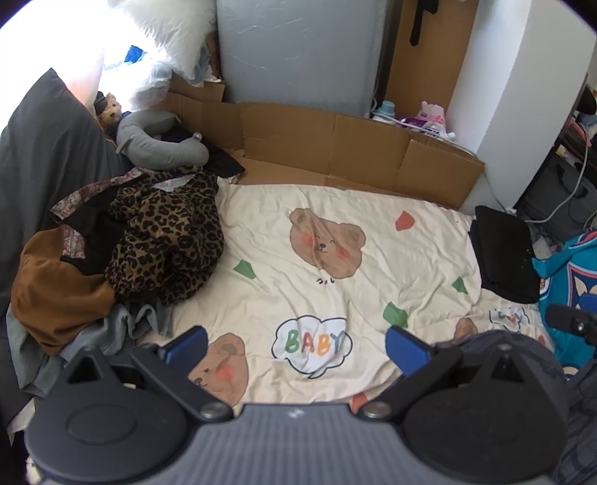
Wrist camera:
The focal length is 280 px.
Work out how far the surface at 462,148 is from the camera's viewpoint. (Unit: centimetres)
The camera is 62.9 cm from the surface at 462,148.
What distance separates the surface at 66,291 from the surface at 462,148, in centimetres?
Around 99.8 cm, point to point.
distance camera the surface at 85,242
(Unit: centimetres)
About 45.5 cm.
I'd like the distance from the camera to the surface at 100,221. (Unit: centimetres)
Approximately 47.9 cm.
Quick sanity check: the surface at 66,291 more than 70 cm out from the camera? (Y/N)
N
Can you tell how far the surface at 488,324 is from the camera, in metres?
The surface at 488,324 sits about 0.553 m away.
